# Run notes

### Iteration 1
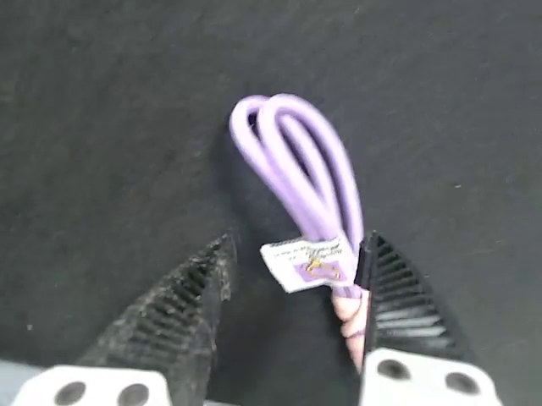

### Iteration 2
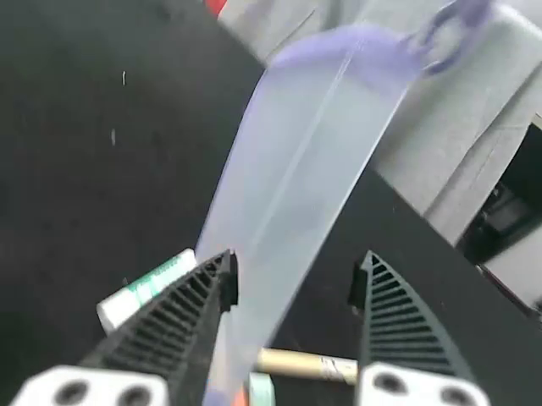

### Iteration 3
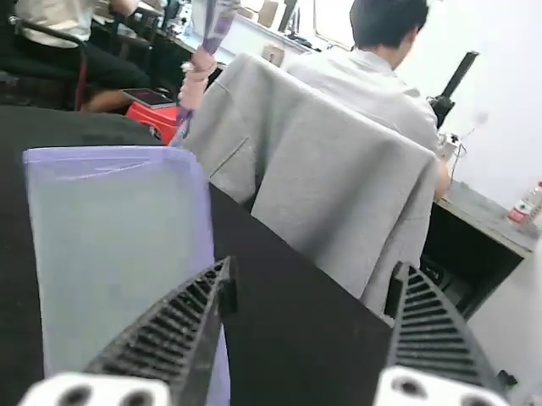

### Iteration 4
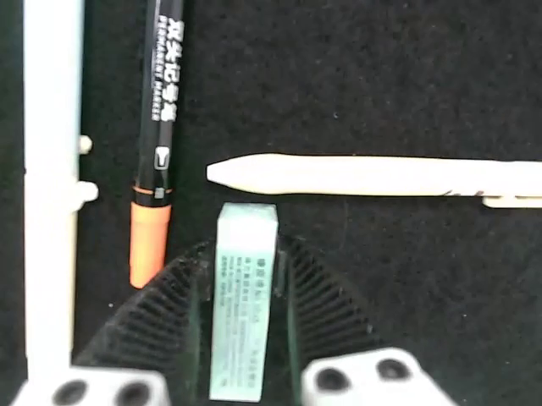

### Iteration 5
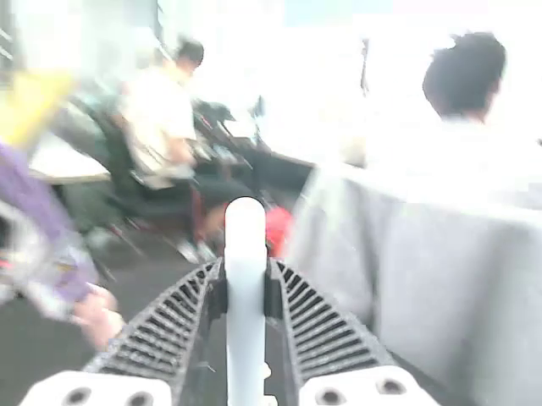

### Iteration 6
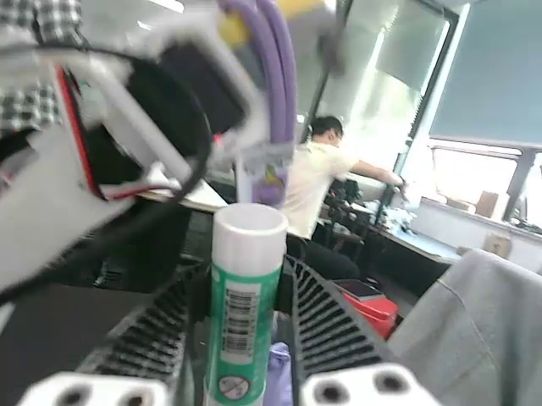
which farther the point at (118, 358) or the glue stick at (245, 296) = glue stick at (245, 296)
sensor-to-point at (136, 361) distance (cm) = 8.3
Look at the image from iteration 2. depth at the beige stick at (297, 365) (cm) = 28.4
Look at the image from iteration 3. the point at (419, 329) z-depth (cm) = 9.6
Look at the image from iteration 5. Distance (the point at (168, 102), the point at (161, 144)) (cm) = 18.6
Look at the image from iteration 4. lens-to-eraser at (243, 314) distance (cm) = 11.6
